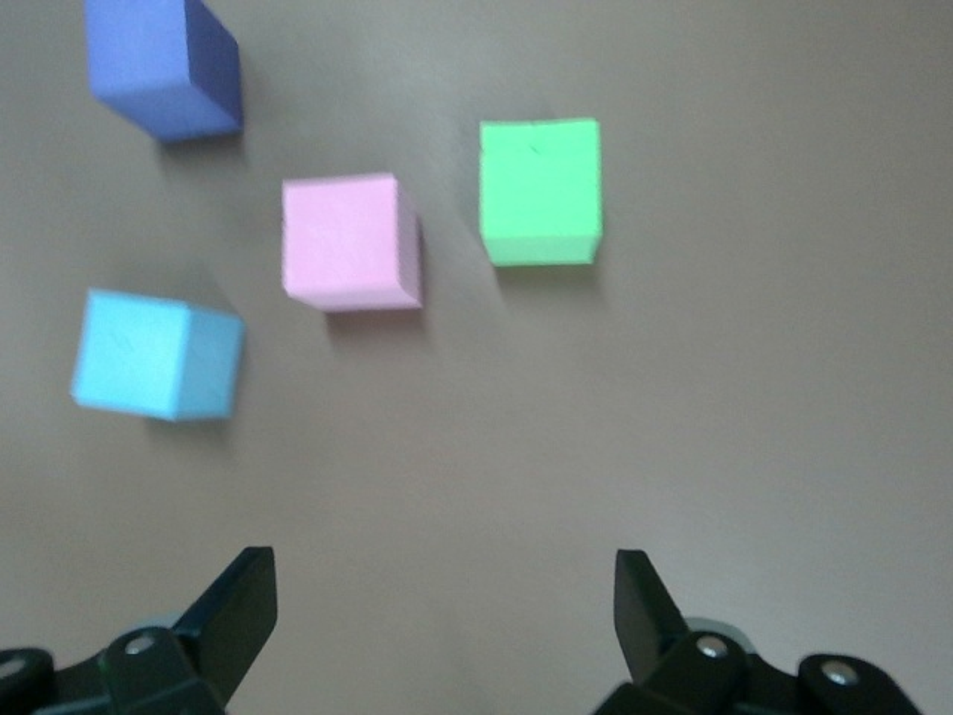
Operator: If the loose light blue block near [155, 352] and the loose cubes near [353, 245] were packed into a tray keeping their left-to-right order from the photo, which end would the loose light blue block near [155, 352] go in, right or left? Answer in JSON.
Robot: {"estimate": "left"}
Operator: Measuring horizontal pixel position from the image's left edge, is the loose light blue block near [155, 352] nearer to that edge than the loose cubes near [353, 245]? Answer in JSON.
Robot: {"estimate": "yes"}
